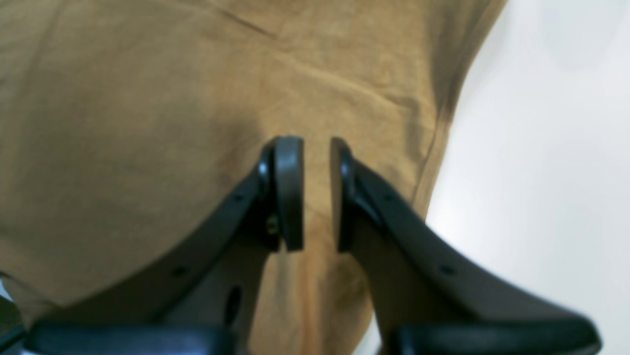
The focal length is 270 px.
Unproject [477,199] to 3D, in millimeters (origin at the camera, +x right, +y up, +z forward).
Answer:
(108, -14, 180)

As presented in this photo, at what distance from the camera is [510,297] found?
51mm

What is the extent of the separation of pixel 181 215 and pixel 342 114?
0.376ft

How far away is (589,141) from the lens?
19.3 cm

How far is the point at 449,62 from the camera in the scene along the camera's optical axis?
175mm

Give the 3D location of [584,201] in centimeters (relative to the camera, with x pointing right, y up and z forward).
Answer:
(19.6, -1.7, 19.3)

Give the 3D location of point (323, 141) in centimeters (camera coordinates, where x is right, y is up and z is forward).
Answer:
(0.5, 2.2, 16.8)

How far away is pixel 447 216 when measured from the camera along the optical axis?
177 mm

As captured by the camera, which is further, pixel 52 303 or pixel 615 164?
pixel 615 164

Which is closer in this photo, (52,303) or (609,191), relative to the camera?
(52,303)

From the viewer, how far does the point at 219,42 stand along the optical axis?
16.1 centimetres

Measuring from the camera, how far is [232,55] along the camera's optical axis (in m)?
0.162

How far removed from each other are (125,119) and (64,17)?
2.54 inches

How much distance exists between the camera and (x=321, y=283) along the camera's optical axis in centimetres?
16.3

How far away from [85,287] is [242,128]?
0.125 m

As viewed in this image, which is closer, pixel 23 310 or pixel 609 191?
pixel 23 310

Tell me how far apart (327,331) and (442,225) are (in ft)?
0.323

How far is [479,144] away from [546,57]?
0.081 meters

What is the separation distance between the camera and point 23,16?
14.5cm

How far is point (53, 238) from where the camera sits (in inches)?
5.88

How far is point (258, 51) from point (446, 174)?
0.143 m
